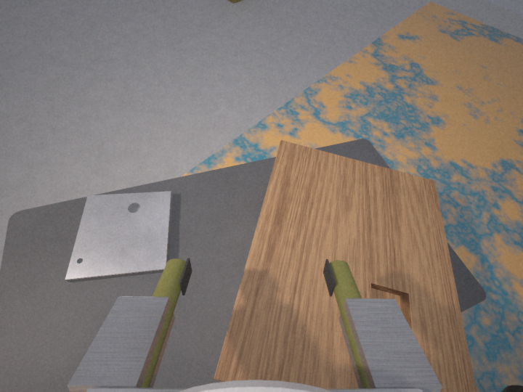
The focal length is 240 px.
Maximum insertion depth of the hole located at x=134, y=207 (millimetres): 7
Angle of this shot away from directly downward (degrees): 32
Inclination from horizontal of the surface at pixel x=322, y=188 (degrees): 0
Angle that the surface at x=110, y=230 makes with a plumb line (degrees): 90
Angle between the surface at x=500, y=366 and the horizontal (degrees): 0
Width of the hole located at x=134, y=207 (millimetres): 11
